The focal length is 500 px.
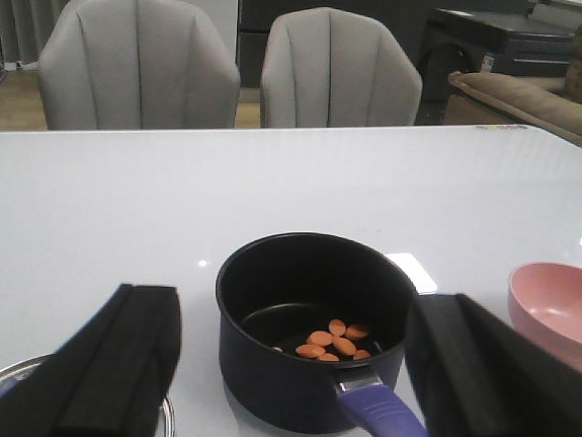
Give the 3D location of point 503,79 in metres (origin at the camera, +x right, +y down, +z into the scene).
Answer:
(0.765, -0.499, 1.778)

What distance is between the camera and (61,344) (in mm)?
454

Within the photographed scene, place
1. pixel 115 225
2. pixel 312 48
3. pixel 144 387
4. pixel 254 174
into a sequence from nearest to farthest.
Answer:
pixel 144 387 < pixel 115 225 < pixel 254 174 < pixel 312 48

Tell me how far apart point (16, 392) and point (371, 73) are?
1.45m

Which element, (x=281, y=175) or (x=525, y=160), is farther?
(x=525, y=160)

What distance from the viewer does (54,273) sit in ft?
1.76

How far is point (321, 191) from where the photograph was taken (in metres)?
0.76

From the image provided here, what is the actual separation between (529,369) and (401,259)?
1.811 ft

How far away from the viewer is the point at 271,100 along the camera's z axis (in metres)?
1.29

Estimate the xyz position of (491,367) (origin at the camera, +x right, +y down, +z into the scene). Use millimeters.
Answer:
(35, 26, 86)

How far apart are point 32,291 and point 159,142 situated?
1.354 ft

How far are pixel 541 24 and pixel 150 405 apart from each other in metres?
2.46

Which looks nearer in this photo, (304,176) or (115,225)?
(115,225)

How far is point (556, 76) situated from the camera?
79.30 inches

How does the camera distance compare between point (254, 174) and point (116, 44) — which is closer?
point (254, 174)

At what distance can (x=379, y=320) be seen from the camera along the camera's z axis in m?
0.47

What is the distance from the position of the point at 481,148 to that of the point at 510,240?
0.36 m

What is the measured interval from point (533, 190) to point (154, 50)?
973 mm

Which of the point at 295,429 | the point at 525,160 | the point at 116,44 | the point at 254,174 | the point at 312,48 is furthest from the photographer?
the point at 312,48

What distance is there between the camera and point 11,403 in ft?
0.24

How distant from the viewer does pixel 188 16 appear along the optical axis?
1.29m

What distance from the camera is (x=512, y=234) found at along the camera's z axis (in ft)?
2.30

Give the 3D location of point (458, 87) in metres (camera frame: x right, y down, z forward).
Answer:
(0.638, -0.499, 1.886)
